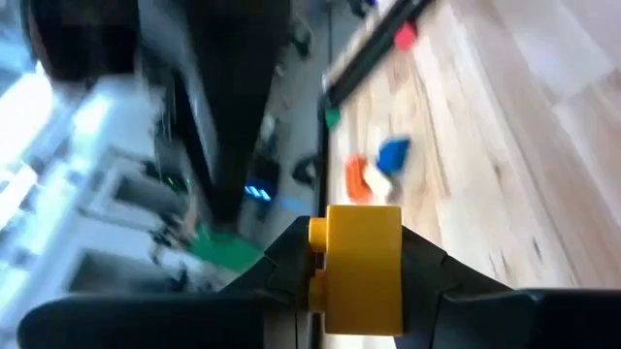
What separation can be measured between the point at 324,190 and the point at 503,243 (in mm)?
352

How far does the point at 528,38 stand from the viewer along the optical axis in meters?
0.296

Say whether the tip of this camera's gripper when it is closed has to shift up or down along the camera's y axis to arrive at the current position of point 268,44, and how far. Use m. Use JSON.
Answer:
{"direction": "up", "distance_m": 0.072}

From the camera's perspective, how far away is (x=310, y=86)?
388.2cm

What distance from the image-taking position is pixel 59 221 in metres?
3.215

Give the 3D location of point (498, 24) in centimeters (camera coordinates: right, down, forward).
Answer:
(20.0, -16.5, 33.6)

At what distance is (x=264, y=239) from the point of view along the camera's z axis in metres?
3.502

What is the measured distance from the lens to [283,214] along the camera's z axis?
3.238 meters

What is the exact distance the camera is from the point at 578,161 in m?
0.223

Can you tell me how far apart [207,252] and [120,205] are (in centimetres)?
112.4

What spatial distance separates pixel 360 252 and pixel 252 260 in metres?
3.577

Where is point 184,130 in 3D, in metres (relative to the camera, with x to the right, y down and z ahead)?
(-0.069, -0.025, 0.169)

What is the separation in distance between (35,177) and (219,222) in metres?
4.183

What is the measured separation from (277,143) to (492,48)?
12.800 feet

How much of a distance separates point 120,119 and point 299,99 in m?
2.177

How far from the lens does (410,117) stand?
0.423 meters

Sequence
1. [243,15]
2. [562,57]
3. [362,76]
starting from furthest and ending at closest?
[362,76] > [562,57] > [243,15]

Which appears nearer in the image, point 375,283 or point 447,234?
point 375,283

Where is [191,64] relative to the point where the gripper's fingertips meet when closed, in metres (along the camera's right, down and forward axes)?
(-0.055, -0.061, 0.006)

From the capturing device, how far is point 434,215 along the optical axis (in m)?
0.327

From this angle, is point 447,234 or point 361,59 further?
point 361,59

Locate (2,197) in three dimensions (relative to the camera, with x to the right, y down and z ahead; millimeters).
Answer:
(-3050, 198, 3053)

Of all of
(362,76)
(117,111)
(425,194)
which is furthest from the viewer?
(117,111)

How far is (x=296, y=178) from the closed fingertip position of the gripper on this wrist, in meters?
0.560

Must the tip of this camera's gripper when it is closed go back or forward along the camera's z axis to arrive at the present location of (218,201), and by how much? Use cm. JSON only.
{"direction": "forward", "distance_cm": 3.5}

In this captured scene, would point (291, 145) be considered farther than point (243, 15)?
Yes

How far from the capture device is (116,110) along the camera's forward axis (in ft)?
12.295
